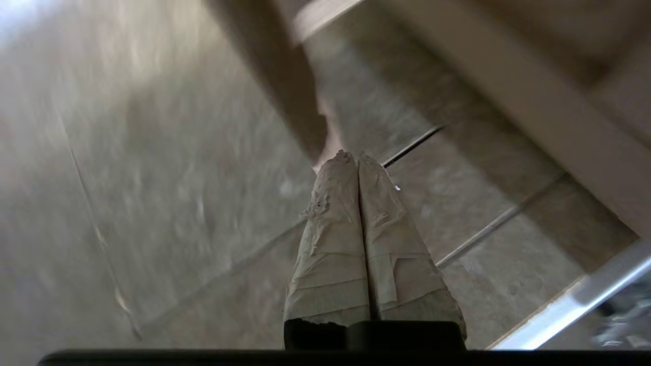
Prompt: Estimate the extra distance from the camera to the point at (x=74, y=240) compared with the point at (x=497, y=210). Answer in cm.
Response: Something like 5.4cm.

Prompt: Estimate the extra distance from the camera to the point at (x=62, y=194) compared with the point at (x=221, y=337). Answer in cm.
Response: Something like 6.6cm.

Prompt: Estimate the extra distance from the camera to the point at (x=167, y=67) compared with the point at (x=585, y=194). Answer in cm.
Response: Something like 9.2cm.

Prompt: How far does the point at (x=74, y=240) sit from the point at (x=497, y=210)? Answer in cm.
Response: 34.5cm or so.

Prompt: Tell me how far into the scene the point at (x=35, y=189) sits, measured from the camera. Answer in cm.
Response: The camera is 30.8cm from the point at (x=35, y=189).

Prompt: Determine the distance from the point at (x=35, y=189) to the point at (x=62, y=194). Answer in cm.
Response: My estimate is 3.4cm.

